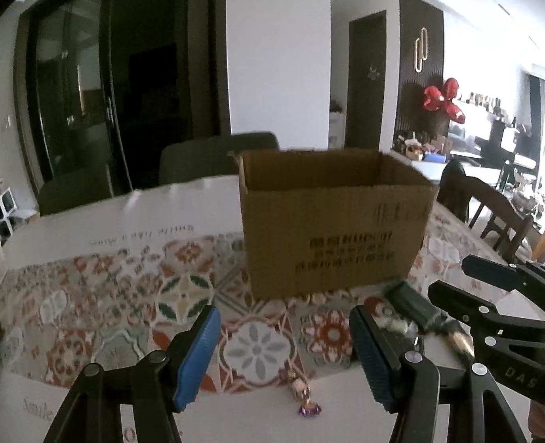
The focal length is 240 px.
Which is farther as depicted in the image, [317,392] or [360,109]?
[360,109]

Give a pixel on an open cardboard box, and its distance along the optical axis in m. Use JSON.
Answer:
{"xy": [335, 223], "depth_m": 0.247}

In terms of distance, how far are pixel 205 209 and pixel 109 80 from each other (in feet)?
4.36

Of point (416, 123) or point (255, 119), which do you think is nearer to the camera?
point (255, 119)

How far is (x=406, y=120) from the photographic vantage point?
87.19 inches

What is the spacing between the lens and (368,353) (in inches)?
3.10

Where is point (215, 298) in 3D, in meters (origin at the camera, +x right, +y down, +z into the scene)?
(-0.078, 0.102, 0.308)

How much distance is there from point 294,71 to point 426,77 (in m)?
1.86

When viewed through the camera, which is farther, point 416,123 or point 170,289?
point 416,123

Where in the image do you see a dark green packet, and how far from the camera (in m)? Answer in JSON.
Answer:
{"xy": [410, 306], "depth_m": 0.265}

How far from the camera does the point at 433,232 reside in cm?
42.2

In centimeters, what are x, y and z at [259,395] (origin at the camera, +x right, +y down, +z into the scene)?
(-1.5, 16.9, 19.5)

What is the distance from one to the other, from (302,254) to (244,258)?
139 mm

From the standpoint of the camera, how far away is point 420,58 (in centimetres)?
177.0

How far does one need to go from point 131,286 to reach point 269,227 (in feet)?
0.83

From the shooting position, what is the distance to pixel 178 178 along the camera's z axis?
67.5 centimetres

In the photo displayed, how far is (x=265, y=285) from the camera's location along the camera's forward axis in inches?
11.22

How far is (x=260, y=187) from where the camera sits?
1.199ft

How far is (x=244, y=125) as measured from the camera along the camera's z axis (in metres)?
1.33

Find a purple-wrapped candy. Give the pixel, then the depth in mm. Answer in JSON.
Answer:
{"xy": [305, 400], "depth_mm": 179}
